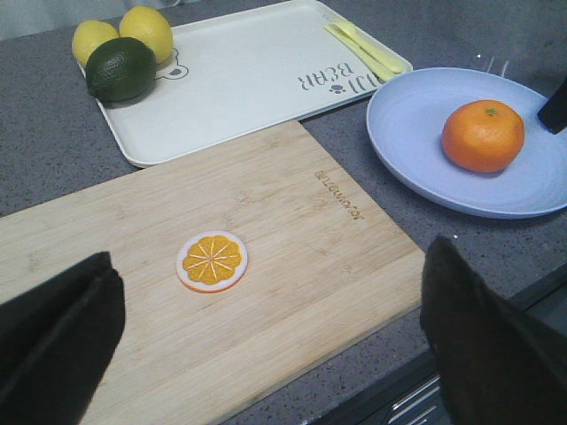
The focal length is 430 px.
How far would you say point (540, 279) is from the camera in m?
0.36

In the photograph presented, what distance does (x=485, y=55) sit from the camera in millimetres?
604

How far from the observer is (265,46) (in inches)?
24.30

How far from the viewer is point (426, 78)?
0.53m

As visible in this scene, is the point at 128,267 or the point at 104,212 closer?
the point at 128,267

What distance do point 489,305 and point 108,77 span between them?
1.585 feet

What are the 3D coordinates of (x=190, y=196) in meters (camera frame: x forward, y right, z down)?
(0.400, -0.086, 0.003)

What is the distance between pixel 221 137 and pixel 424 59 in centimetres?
31.3

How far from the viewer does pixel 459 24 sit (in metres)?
0.67

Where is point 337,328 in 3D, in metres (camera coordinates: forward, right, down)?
(0.315, 0.039, 0.098)

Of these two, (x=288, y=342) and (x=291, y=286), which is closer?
(x=288, y=342)

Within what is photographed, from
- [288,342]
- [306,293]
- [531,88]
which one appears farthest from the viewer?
[531,88]

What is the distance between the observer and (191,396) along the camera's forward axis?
282 mm

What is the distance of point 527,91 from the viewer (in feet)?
1.65

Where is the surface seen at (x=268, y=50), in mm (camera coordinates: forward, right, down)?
(609, -21, -200)

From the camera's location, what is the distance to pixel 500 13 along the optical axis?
0.69m

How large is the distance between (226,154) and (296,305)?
7.12 inches

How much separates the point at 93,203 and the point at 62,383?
34.1cm

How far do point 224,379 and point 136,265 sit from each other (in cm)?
11.7

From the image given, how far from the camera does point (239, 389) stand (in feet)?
0.94

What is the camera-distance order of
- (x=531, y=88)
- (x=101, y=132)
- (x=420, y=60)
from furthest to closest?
(x=420, y=60) > (x=531, y=88) > (x=101, y=132)

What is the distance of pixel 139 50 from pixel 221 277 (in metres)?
0.30

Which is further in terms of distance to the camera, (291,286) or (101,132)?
(101,132)
